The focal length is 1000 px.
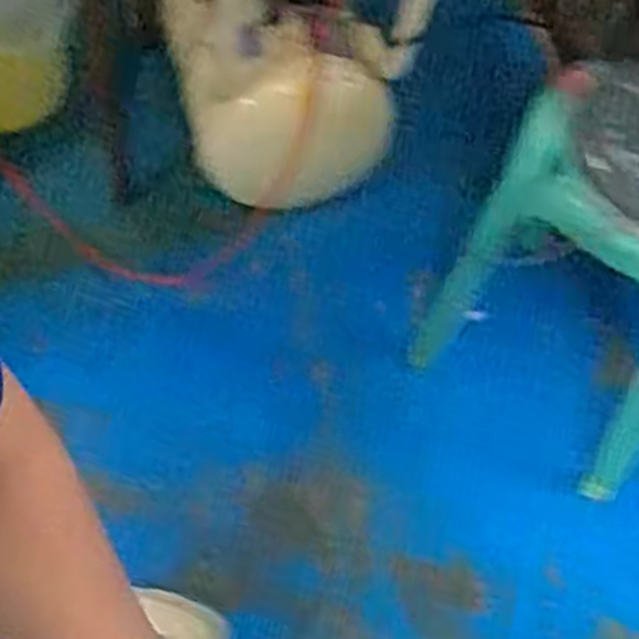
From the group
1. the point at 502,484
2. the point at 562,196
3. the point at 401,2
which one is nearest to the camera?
the point at 562,196

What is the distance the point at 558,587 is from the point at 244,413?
0.469m

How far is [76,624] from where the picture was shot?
43.1 centimetres

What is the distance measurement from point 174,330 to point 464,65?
536mm

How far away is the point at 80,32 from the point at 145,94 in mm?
128

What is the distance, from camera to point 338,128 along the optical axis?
1349mm

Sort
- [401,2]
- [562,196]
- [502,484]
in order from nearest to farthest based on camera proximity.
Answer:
[562,196], [401,2], [502,484]

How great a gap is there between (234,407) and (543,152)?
22.05 inches

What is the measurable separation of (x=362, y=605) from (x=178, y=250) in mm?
551

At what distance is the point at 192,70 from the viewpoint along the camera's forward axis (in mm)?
1370

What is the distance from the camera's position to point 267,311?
1424 mm

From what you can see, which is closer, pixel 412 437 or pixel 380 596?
pixel 380 596

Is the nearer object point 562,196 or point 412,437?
point 562,196

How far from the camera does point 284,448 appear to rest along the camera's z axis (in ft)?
4.478

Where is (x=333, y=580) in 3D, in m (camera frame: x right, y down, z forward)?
(0.018, 0.328, 1.254)

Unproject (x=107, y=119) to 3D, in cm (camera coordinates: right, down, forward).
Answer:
(-31.0, -29.2, 146.4)

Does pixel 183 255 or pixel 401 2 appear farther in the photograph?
pixel 183 255

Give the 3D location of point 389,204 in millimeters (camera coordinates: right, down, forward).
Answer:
(101, -166, 1434)

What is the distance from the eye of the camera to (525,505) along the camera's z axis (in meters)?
1.333

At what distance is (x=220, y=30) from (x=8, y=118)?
395mm

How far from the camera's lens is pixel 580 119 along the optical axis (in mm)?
1074

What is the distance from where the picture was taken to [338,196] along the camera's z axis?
142.4cm

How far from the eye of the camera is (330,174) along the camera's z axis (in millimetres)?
1398
